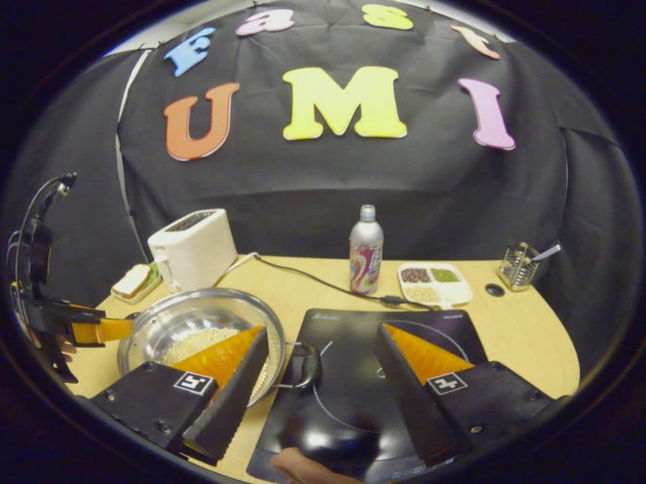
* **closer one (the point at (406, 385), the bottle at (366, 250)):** The point at (406, 385)
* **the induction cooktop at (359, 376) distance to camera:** 8 in
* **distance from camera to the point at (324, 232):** 28 in
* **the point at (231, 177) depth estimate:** 25 in
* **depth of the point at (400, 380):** 3 in
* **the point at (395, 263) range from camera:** 22 in
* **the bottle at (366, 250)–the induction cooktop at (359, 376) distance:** 10 in
